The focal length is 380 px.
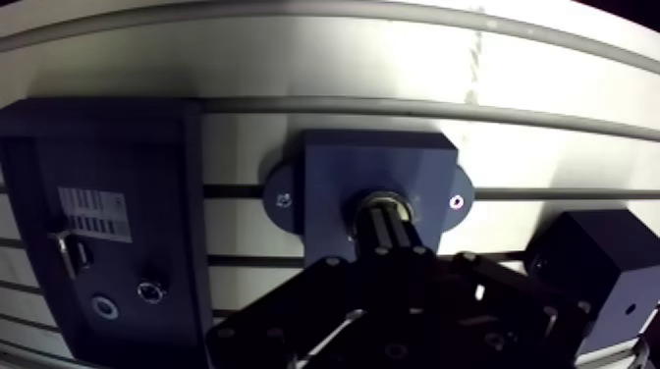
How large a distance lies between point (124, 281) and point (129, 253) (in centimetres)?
2.8

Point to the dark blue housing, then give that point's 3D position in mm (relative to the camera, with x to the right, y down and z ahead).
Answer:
(334, 167), at (9, -10, 177)

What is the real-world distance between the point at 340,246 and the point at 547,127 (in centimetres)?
14.4

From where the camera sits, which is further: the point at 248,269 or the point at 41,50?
the point at 248,269

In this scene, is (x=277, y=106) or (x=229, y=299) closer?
(x=277, y=106)

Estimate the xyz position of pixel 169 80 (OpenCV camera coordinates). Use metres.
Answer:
(-0.075, -0.055, 0.178)

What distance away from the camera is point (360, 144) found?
17.6 centimetres

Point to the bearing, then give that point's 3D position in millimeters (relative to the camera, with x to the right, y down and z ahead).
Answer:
(385, 199), at (33, 5, 179)

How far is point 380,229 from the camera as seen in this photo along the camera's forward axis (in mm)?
156

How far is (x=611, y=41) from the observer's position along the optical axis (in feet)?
0.543

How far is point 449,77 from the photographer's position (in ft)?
0.590

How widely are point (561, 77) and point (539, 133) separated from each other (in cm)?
3.7

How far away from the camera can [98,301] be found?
24.0 centimetres

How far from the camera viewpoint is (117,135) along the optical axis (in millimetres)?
159

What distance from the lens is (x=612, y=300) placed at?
0.169 m

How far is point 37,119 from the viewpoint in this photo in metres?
0.153

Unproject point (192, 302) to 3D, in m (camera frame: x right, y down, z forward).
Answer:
(-0.084, 0.079, 0.241)

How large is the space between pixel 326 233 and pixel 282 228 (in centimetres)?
2.8
